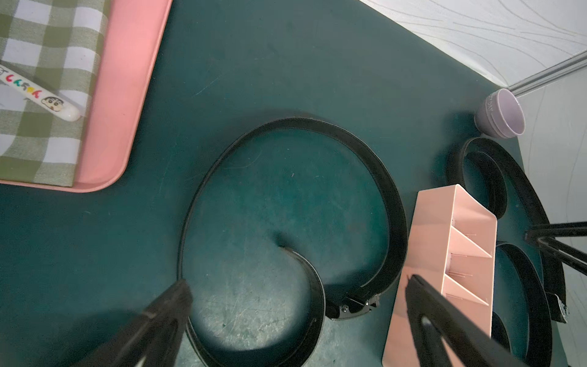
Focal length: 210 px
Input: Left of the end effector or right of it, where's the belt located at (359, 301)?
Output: right
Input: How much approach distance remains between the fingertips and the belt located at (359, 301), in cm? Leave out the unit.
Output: 11.6
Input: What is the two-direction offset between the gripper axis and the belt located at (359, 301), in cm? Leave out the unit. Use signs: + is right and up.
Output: [9.3, -17.6]
